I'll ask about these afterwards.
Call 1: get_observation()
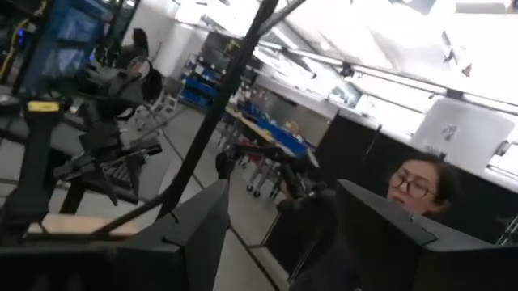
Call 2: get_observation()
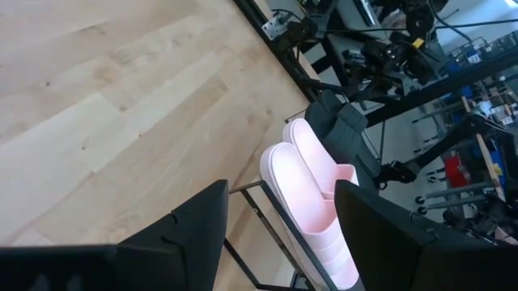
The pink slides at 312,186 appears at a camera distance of 0.42 meters.
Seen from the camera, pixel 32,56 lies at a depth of 0.36 meters.
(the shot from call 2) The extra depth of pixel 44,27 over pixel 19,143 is 0.06 meters.
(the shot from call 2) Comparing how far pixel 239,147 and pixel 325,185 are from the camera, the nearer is pixel 325,185.
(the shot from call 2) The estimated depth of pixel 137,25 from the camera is 0.51 meters.
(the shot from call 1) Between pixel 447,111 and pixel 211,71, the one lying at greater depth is pixel 211,71.
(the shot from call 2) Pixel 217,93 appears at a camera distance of 0.60 meters.
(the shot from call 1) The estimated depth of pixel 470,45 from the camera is 2.72 meters.
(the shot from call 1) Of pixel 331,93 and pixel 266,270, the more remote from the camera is pixel 331,93.
